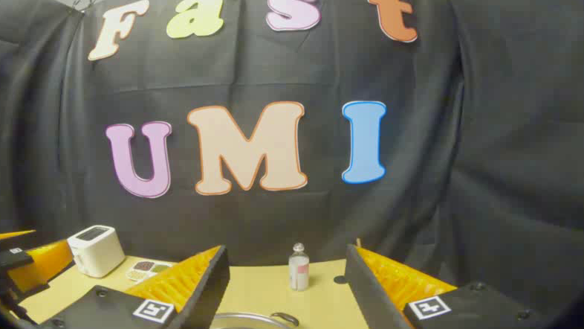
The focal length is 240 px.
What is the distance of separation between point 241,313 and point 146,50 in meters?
0.993

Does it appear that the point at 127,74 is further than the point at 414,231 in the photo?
No

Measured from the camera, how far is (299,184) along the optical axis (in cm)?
80.5

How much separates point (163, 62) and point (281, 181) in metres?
0.632

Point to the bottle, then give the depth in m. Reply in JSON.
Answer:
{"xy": [299, 266], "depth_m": 0.651}

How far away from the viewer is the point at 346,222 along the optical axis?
0.855 metres

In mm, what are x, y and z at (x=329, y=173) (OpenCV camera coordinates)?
(128, 34, 809)

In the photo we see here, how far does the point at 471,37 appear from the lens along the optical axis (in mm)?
620

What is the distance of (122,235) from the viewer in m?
0.741

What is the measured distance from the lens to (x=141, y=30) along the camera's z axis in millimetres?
629

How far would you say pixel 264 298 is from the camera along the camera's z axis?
2.058ft

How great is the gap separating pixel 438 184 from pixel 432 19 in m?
0.782

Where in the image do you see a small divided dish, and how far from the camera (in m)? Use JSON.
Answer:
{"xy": [148, 269], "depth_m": 0.688}

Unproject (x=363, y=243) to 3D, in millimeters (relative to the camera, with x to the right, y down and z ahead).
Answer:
(281, 356, 865)

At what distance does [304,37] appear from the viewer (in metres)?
0.718

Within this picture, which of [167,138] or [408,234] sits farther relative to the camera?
[408,234]

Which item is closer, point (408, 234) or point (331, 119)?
point (331, 119)

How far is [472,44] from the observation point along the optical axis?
622 mm

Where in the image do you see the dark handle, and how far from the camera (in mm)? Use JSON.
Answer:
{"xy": [285, 317], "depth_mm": 507}

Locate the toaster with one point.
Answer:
(95,250)

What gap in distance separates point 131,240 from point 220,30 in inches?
37.98
